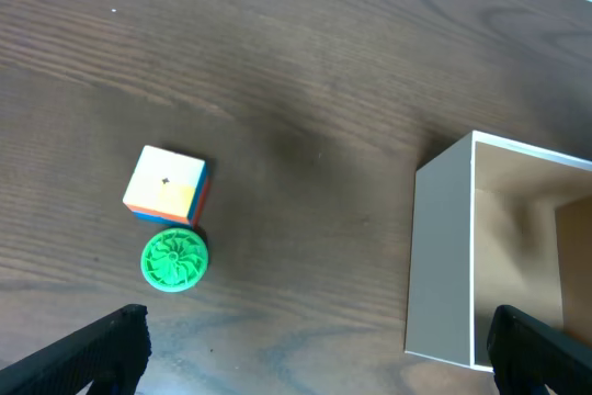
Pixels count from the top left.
Question: do i go right to grab the small colour cube? (yes/no)
Answer: no

Question: Quick one: is the green disc leftward of the tool tip? (yes/no)
Answer: yes

Question: Project the fingertip-to-small colour cube vector onto the approach axis: how long is it (inches)? Leave out the unit.
Answer: 7.2

Question: Compute the distance along the gripper's forward axis from the finger tips to the green disc. In inches, please. Leave out the unit.
Answer: 6.6

